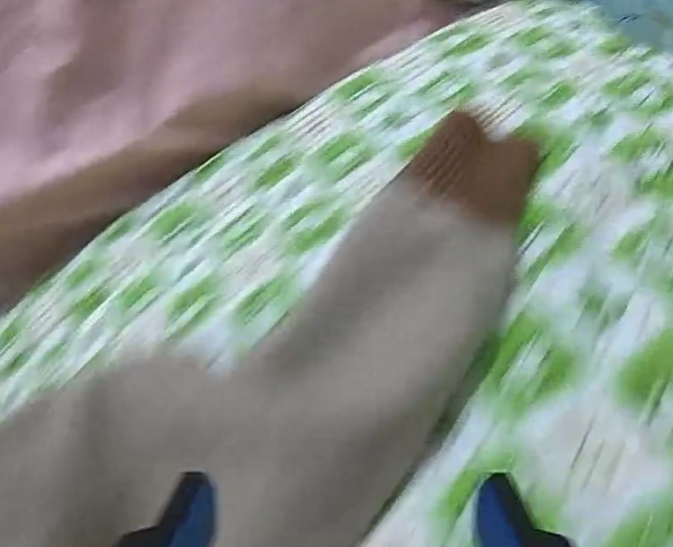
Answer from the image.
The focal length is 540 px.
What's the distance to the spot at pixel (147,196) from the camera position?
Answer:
381mm
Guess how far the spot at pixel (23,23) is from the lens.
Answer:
317mm
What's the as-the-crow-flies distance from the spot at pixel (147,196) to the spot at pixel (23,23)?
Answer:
168mm
